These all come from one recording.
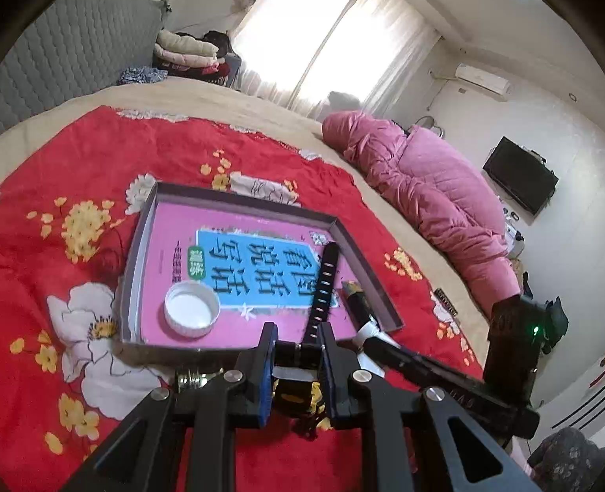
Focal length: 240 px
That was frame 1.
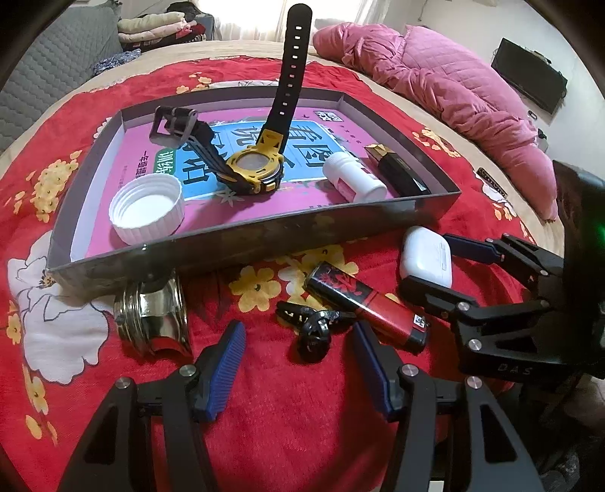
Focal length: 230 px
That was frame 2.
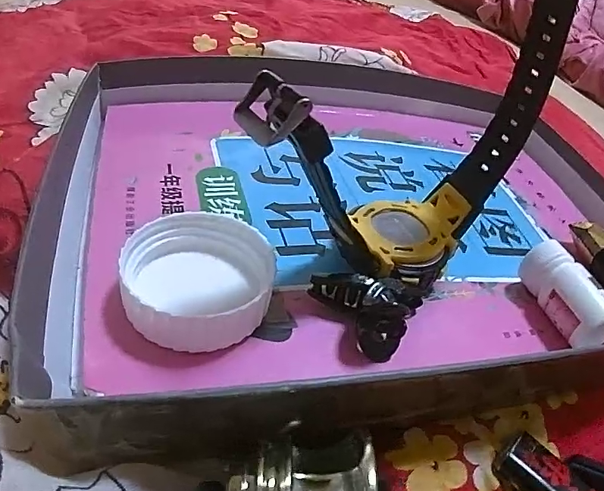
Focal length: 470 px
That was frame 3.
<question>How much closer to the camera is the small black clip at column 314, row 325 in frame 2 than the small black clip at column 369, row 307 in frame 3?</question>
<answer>3.7 cm</answer>
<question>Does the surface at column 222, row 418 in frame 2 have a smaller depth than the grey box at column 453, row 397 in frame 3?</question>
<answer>Yes</answer>
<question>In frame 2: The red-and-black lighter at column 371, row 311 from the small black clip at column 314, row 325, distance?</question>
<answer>3.4 cm</answer>
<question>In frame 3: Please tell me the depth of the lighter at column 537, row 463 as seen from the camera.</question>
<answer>12.9 cm</answer>
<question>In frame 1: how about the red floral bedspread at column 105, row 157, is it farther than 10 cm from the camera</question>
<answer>Yes</answer>
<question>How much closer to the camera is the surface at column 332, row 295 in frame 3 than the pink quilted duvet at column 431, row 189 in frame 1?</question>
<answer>64.6 cm</answer>
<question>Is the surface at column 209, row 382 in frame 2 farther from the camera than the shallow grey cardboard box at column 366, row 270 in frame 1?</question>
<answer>No</answer>
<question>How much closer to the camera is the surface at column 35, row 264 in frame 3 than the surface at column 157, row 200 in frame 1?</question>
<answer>15.4 cm</answer>
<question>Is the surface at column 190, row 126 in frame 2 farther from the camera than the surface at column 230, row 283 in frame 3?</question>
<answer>No</answer>
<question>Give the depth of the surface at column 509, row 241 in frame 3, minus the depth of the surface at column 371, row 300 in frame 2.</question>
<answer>9.6 cm</answer>
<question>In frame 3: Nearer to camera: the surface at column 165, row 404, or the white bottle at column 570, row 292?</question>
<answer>The surface at column 165, row 404</answer>
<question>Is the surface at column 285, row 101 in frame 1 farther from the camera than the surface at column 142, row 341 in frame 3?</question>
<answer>Yes</answer>
